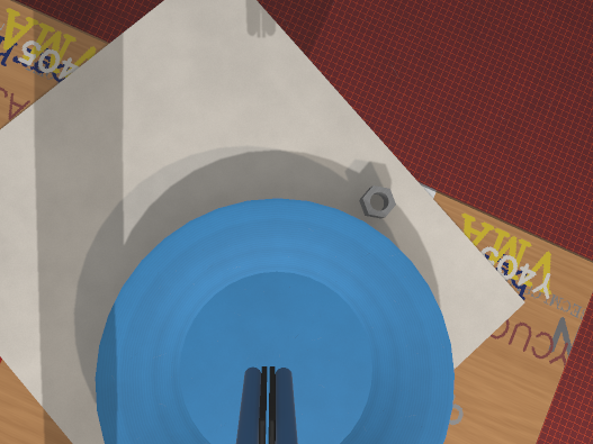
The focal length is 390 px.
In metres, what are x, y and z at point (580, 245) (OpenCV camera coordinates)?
(0.676, 0.056, 0.973)

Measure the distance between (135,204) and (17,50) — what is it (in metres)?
0.133

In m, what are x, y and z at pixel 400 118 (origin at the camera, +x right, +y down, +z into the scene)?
(0.248, -0.250, 0.957)

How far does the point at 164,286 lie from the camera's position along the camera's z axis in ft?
0.782

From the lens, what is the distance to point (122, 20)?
91.5 cm

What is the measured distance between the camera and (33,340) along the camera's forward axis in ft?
0.794

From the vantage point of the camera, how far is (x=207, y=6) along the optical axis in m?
0.267

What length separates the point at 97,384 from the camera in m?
0.225

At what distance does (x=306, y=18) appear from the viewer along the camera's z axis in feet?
3.130

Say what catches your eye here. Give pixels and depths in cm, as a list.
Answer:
- plate (278, 314): 25.3 cm
- nut (385, 197): 26.2 cm

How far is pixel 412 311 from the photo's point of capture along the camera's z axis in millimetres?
249

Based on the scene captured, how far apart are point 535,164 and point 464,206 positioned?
2.793ft

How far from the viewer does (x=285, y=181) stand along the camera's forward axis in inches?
10.36
